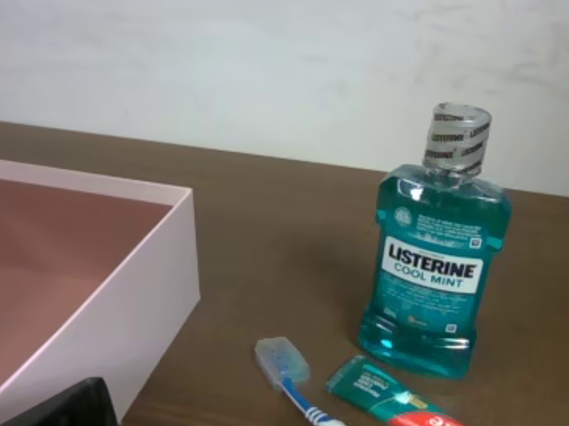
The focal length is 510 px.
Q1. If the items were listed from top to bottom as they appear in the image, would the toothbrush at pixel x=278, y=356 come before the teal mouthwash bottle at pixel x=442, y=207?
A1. no

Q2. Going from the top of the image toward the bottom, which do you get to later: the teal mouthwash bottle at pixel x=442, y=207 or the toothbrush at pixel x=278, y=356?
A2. the toothbrush

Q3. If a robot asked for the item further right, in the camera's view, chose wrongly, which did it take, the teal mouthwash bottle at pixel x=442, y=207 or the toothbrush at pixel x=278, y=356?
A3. the toothbrush

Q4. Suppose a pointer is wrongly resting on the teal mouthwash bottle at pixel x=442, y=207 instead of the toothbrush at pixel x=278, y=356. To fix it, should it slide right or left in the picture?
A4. left

